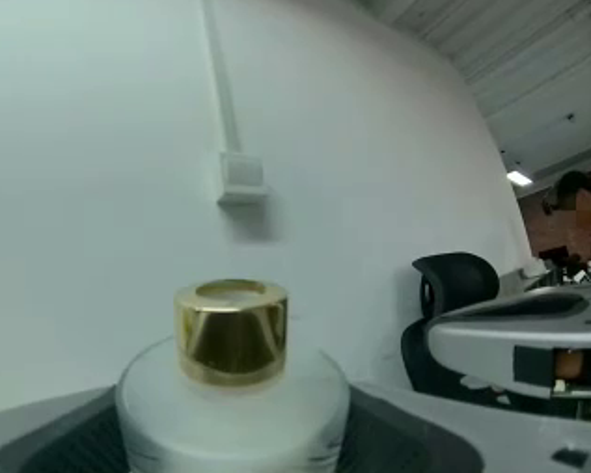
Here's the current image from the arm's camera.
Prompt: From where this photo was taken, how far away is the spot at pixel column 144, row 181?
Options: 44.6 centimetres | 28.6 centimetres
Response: 44.6 centimetres

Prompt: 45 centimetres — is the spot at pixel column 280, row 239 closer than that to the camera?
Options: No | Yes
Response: No

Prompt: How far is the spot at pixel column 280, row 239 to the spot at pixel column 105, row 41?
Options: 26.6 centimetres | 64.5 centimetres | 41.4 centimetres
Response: 64.5 centimetres

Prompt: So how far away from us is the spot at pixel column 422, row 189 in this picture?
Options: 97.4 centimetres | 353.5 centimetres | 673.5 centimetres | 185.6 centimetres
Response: 97.4 centimetres

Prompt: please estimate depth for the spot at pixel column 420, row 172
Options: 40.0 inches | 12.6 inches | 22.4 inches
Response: 40.0 inches

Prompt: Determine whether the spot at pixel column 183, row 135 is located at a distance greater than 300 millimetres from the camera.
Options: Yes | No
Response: Yes

